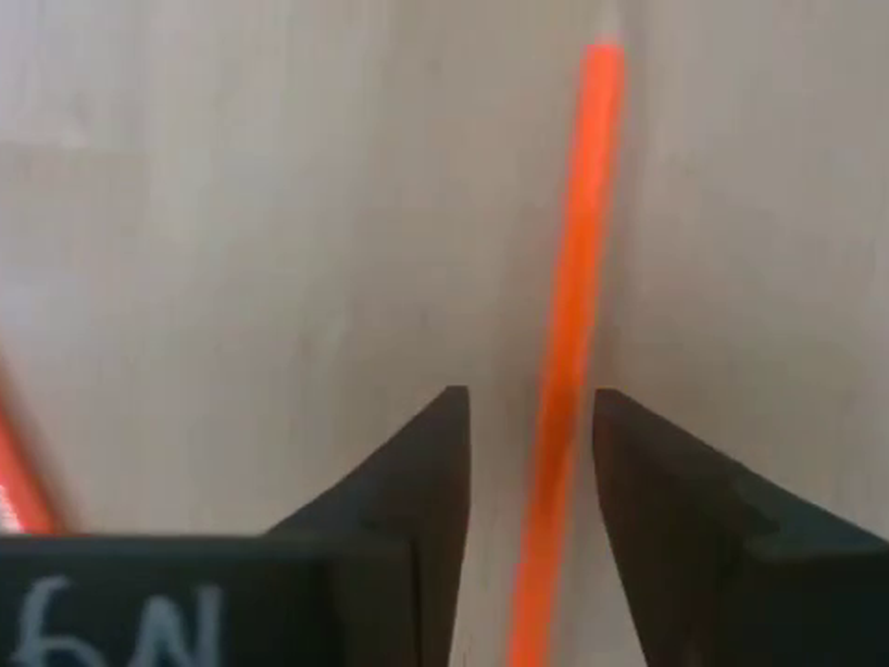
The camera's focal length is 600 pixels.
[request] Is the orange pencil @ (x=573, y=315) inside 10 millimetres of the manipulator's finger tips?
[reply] nope
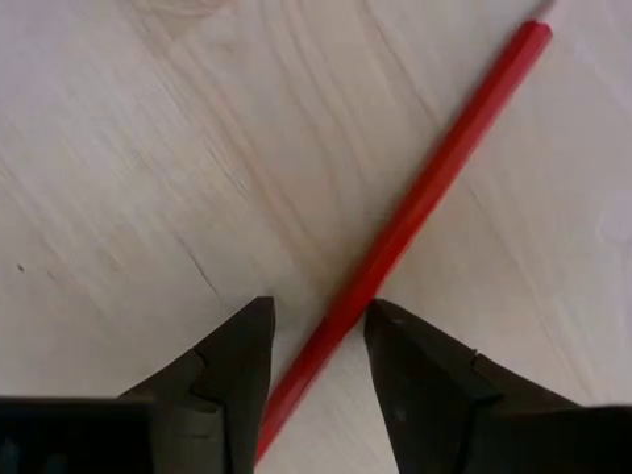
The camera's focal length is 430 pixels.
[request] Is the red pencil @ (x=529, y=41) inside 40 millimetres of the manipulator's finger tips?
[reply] nope
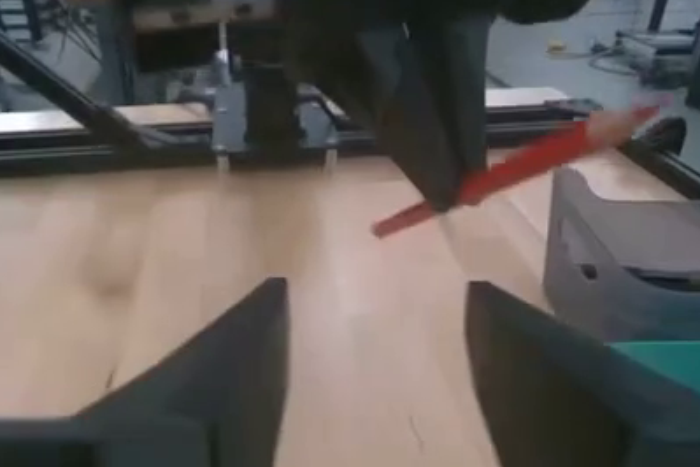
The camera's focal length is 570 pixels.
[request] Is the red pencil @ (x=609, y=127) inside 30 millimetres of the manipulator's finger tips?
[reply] nope
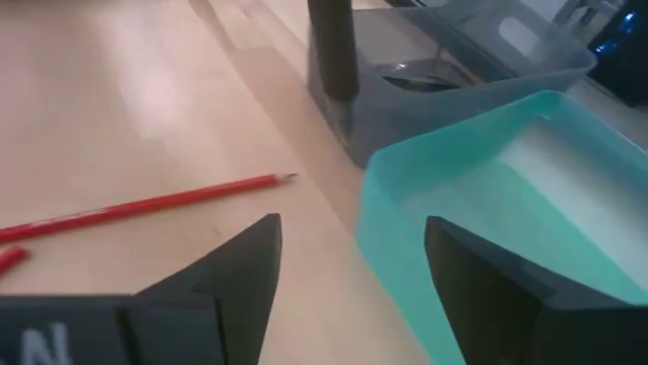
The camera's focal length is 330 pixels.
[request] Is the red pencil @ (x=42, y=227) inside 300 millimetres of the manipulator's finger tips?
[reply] yep
